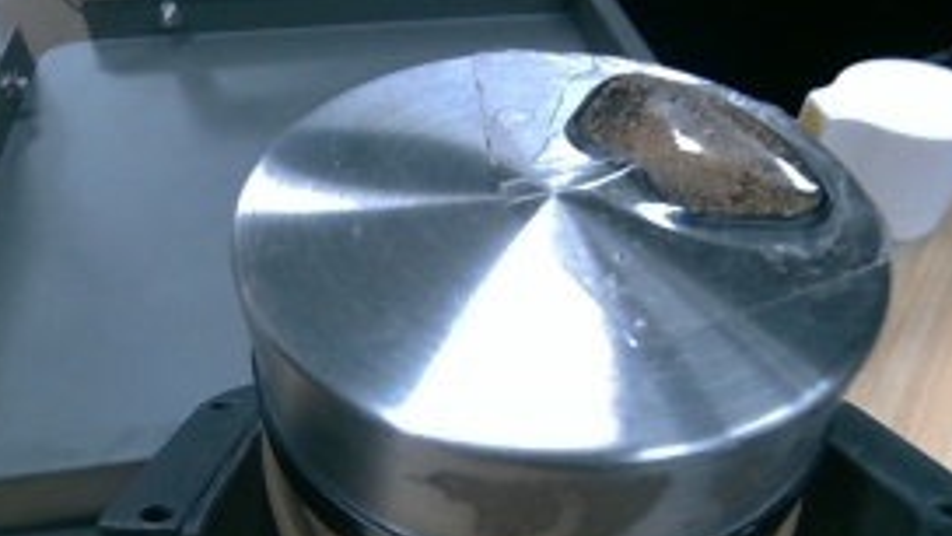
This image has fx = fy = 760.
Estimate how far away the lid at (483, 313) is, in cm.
5.9
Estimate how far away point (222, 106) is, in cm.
28.8
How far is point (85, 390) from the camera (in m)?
0.20
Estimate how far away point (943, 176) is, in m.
0.27
